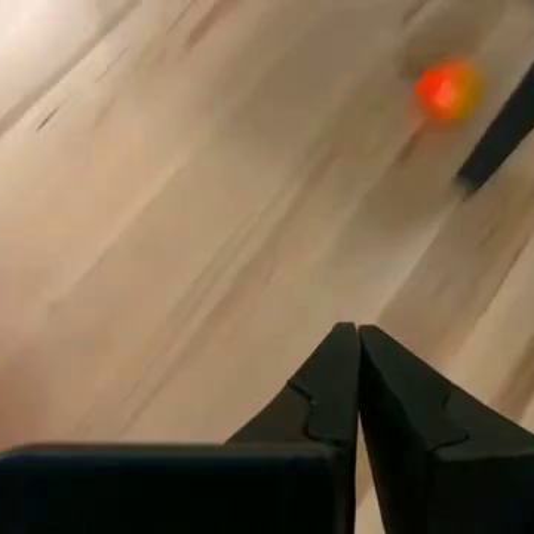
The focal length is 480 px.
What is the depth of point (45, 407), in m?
0.230
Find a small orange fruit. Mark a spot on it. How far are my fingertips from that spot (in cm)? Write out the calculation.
Where the fingertips would meet: at (356, 355), depth ≈ 11.0 cm
Small orange fruit: at (445, 91), depth ≈ 26.2 cm
Forward = object depth - fingertip depth = 26.2 - 11.0 = 15.2 cm
Right of the fingertips ≈ 6.3 cm
Down from the fingertips ≈ -11.8 cm
Total distance = √(forward² + right² + down²) = √(15.2² + 6.3² + (-11.8)²) = 20.2 cm
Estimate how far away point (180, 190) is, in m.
0.261
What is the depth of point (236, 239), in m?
0.256
